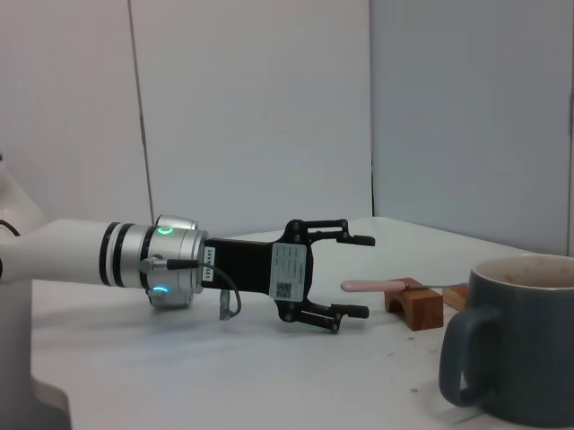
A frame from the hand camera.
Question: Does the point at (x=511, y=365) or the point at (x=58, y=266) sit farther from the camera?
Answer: the point at (x=58, y=266)

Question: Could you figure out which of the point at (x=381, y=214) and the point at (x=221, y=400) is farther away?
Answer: the point at (x=381, y=214)

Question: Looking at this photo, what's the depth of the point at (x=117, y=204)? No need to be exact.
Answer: 839 mm

